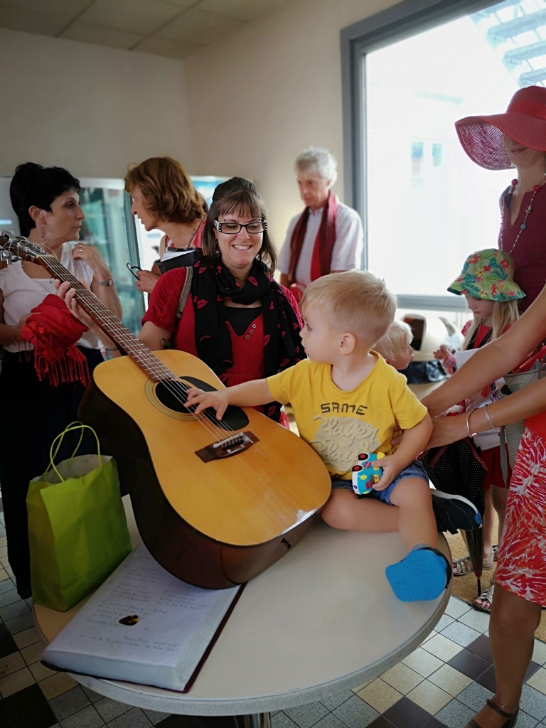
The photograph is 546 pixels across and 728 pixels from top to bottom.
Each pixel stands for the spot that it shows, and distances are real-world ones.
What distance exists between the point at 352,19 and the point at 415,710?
4036 millimetres

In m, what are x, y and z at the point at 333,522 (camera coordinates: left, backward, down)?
(-0.12, -1.05, 0.30)

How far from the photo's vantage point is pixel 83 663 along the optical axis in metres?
0.76

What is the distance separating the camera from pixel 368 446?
1.13 metres

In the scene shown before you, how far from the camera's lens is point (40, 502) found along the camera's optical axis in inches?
36.6

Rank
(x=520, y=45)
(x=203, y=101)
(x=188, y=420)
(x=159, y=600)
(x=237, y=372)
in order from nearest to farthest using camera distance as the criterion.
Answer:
(x=159, y=600) → (x=188, y=420) → (x=237, y=372) → (x=520, y=45) → (x=203, y=101)

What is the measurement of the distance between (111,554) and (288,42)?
438cm

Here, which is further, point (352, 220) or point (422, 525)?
point (352, 220)

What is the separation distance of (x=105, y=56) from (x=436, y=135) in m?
3.05

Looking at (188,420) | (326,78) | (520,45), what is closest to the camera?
(188,420)

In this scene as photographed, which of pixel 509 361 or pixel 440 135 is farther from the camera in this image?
pixel 440 135

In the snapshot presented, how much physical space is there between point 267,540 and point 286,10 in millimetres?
4491

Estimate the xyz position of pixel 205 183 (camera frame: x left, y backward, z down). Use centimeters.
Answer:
(57, -468, -154)

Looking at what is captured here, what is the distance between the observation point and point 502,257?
1.79 m

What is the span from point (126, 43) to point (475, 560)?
493 cm

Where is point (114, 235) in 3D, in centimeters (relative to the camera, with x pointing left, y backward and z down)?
(135, -470, -109)

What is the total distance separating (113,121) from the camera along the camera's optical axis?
16.2ft

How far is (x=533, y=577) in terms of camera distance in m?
1.16

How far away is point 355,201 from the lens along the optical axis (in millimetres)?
4109

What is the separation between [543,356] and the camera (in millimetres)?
1236

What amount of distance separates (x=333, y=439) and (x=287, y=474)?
17cm

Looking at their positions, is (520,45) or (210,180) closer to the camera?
(520,45)

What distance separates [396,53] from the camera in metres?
3.75
